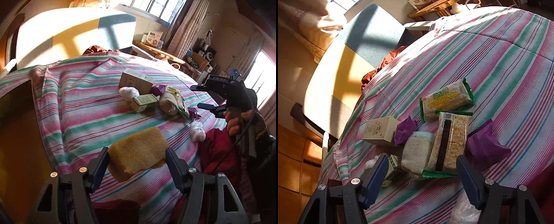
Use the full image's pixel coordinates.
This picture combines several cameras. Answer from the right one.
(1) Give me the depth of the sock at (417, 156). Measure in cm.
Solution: Roughly 17.7 centimeters.
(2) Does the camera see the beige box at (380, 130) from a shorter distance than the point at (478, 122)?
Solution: No.
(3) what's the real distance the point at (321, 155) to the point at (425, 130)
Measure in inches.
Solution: Roughly 60.7 inches.
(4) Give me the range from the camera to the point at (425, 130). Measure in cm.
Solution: Roughly 24.1 centimeters.
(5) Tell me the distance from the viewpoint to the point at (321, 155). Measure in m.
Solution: Roughly 1.120 meters.
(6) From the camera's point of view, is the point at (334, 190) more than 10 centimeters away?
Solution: No.
